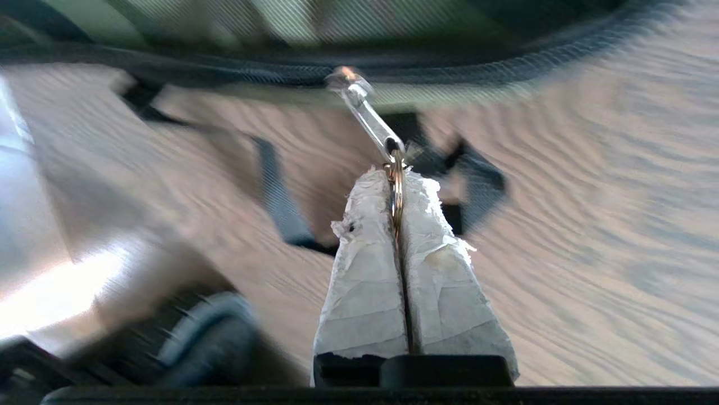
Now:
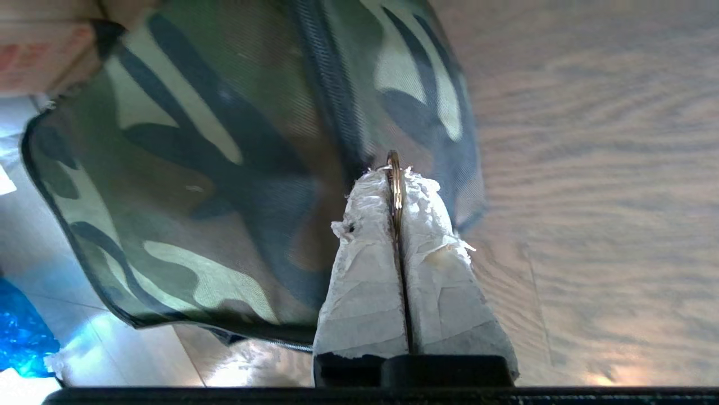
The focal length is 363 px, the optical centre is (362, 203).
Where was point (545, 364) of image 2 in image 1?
[568, 262]
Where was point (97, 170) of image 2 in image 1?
out of view
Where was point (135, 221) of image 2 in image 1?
out of view
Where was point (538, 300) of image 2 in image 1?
[606, 175]
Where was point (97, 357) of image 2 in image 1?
out of view
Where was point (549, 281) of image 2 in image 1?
[637, 148]
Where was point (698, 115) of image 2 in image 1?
out of view
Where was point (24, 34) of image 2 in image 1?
out of view
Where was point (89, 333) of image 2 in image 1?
out of view
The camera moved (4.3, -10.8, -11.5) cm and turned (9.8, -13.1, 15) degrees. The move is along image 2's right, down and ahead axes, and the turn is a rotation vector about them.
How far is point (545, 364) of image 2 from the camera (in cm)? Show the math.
Match in image 1: (568, 262)
Lens distortion: small
Corrected for the turn = (568, 262) rotated by (-9.8, 13.1, -15) degrees = (726, 264)
Parallax in x = 726 - 545 = 181 px
Pixels from centre = 726 - 362 = 364 px
Depth = (focal length × move right - pixels from centre × move ahead) / parallax = (363 × 4.3 - 364 × (-11.5)) / 181 = (1560.9 - (-4186)) / 181 = 5746.9 / 181 = 31.8 cm
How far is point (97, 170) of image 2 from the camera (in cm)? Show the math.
Match in image 1: out of view, so can't triangulate
Depth ≈ 24.8 cm
